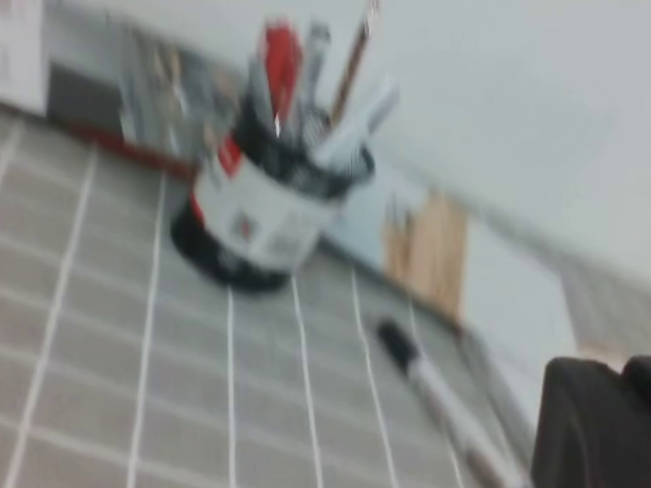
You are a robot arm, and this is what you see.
is the holder seen at (265, 223) nearer to camera compared to the spot at pixel (220, 478) No.
depth of the spot at pixel (511, 438)
Tell me briefly. Close to 54.5 cm.
What is the depth value of the pen seen at (451, 412)? Tell me briefly. 51.2 cm, roughly.
Distance between the spot at pixel (139, 421) and the spot at pixel (467, 358) please
Answer in a sentence. The distance is about 28.2 cm.
Calculate the distance from the holder seen at (265, 223) to the pen seen at (451, 412). Tell me briefly. Straight line: 15.9 cm.
How much more depth does the spot at pixel (100, 122) have than the spot at pixel (223, 342)? Tell me briefly. 7.5 cm.
Looking at this photo, would you say the spot at pixel (467, 358) is nearer to the camera than the spot at pixel (105, 198)? No.
